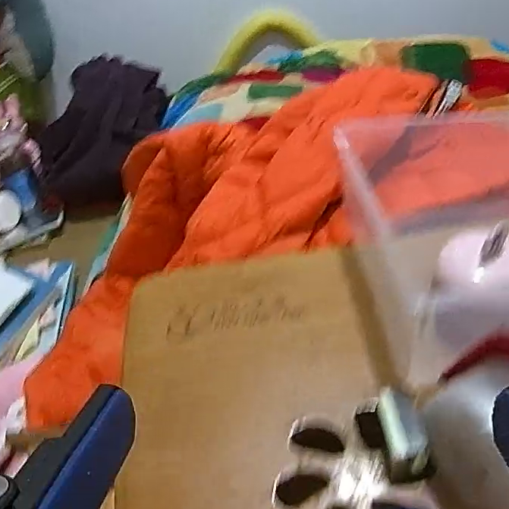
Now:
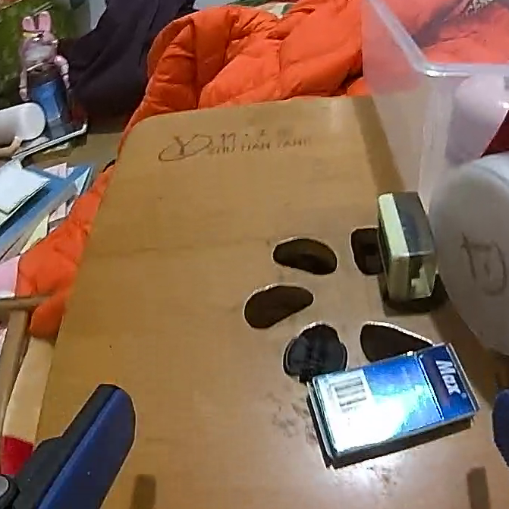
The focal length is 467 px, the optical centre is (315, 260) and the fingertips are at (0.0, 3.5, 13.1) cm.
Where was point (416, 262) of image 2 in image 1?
[413, 452]
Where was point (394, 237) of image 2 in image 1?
[393, 434]
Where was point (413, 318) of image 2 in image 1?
[412, 488]
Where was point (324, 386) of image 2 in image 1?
out of view
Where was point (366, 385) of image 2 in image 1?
out of view
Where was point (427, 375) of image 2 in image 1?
out of view
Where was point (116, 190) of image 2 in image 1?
[133, 368]
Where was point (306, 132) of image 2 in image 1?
[301, 300]
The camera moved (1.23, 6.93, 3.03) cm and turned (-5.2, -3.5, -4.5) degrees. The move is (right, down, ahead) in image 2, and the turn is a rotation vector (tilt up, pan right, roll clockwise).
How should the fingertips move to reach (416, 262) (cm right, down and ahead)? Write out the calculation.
In image 1: (413, 452)
Lens distortion: too large to triangulate
Estimated depth: about 16.0 cm
Right of the camera = (x - centre x) * depth / focal length = (416 - 315) * 16.0 / 467 = 3.5 cm
Down from the camera = (y - centre y) * depth / focal length = (262 - 260) * 16.0 / 467 = 0.1 cm
Offset = (right, down, depth) - fingertips = (3.5, 0.1, 16.0) - (0.0, 3.5, 13.1) = (3.5, -3.4, 2.9) cm
Would the fingertips close on that exact spot? no
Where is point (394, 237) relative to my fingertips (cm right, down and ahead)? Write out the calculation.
In image 1: (393, 434)
Lens distortion: too large to triangulate
Estimated depth: about 16.3 cm
Right of the camera = (x - centre x) * depth / focal length = (394 - 315) * 16.3 / 467 = 2.8 cm
Down from the camera = (y - centre y) * depth / focal length = (237 - 260) * 16.3 / 467 = -0.8 cm
Offset = (right, down, depth) - fingertips = (2.8, -0.8, 16.3) - (0.0, 3.5, 13.1) = (2.8, -4.3, 3.2) cm
Would the fingertips close on that exact spot? no
